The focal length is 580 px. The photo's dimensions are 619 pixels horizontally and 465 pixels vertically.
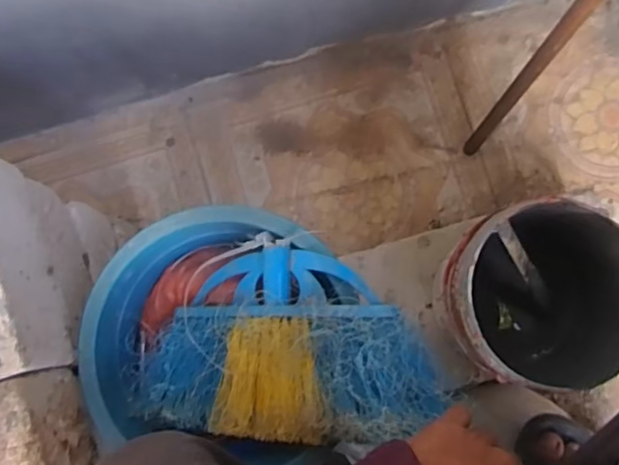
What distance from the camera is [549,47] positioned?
647 mm

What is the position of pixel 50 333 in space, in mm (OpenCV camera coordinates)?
(-226, 88, 504)

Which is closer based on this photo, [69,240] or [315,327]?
[315,327]

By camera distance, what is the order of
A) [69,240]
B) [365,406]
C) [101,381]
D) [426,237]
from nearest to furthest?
[365,406]
[101,381]
[69,240]
[426,237]

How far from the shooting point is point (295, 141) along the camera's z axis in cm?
88.2

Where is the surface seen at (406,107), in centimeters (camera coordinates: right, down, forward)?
(14.6, -18.7, 87.8)

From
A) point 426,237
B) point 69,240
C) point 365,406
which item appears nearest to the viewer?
point 365,406

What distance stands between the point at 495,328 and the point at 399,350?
0.403 m

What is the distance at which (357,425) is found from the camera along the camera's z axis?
1.435 ft

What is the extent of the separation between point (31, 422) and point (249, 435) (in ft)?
0.567

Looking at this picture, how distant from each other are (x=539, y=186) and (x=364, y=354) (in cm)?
52.3

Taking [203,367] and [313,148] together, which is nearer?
[203,367]

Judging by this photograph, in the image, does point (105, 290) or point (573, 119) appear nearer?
point (105, 290)

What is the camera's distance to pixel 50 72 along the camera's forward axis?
29.74 inches

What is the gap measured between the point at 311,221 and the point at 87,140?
369mm

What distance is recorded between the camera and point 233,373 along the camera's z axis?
514 mm

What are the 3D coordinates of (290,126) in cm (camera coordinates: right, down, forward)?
(-2.9, -15.8, 88.5)

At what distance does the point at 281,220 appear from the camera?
0.516m

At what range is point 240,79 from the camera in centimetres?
89.2

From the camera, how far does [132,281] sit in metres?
0.546

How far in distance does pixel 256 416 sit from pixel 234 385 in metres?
0.035

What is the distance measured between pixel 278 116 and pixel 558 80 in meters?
0.425

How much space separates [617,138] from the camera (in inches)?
33.26
